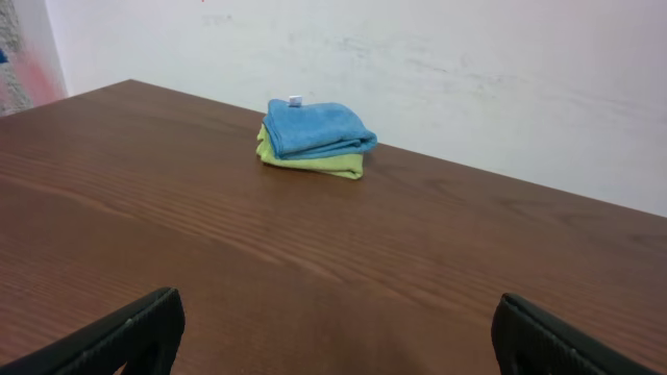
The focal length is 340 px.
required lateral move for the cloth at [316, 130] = Left
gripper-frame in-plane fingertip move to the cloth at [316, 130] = Left by 1.2 inches, down by 2.7 inches
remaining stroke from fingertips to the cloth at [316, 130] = 15.8 inches
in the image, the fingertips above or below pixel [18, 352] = Above
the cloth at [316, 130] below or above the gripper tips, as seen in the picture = Above
